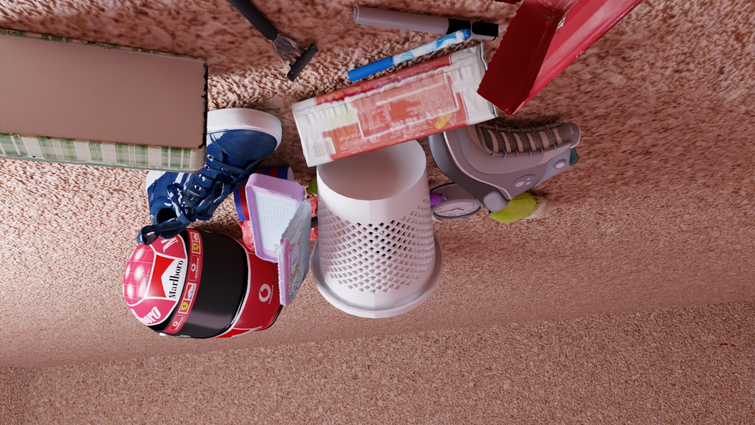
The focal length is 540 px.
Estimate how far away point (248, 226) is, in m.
0.874
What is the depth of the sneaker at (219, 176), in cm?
69.3
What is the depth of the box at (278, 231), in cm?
72.7
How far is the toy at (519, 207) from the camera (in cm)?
97.1
